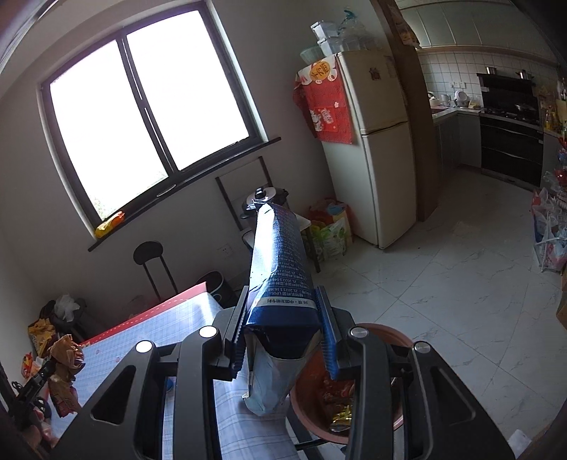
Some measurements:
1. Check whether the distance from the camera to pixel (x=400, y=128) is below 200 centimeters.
yep
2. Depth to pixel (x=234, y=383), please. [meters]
about 0.329 meters
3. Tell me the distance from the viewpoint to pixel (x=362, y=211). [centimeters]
about 149.0 centimeters
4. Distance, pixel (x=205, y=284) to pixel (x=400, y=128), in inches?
about 56.2 inches
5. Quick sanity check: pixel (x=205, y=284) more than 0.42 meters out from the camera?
yep
